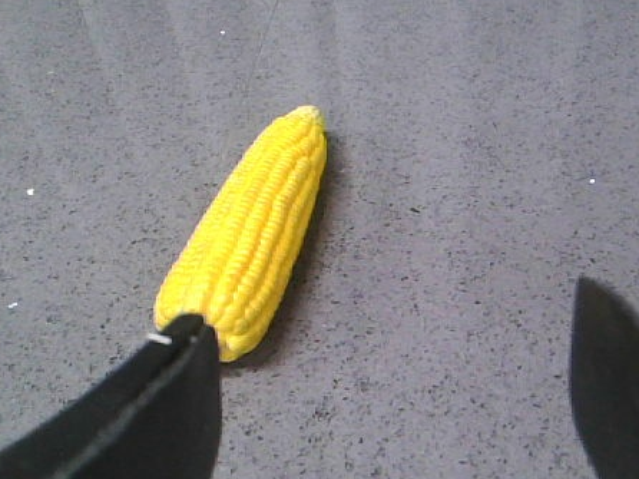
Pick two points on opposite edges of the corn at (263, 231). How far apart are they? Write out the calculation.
True size ~ 4.8 cm
Opposite edges: (210, 204), (298, 250)
Apparent size = sqrt((298 - 210)**2 + (250 - 204)**2) = 99 px
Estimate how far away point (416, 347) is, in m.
0.325
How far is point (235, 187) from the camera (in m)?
0.348
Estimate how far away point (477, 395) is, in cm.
30.4
